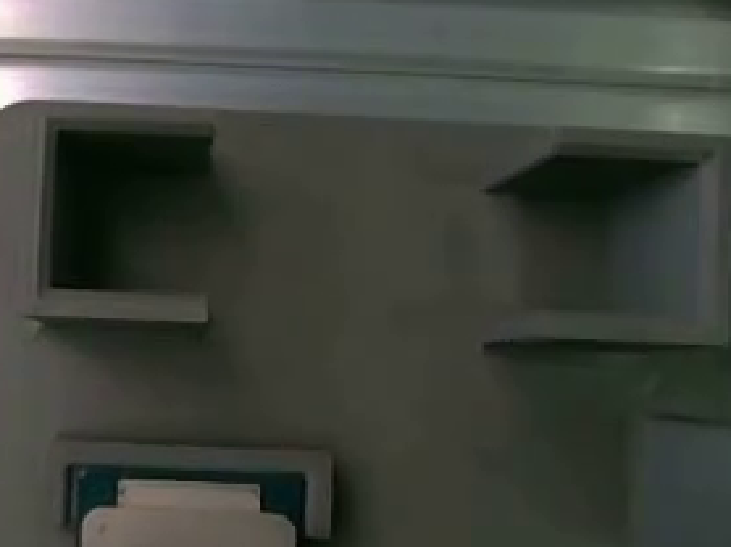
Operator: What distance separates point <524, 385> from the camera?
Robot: 23.2 centimetres
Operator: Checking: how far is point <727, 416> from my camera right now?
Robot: 24.1 centimetres
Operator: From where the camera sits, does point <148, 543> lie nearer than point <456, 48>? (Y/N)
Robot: Y
